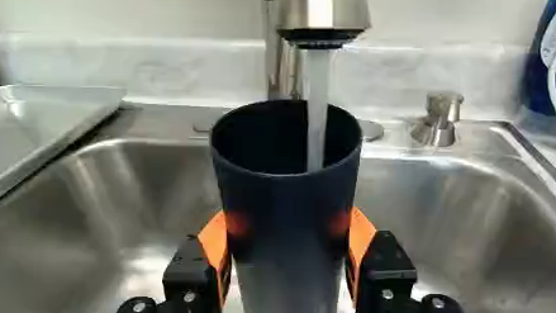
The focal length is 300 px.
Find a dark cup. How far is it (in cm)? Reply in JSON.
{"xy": [286, 212], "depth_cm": 12.6}
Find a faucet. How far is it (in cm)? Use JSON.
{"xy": [314, 0], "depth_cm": 14.2}
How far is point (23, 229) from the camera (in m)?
0.31
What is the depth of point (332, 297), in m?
0.17
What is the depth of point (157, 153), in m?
0.40
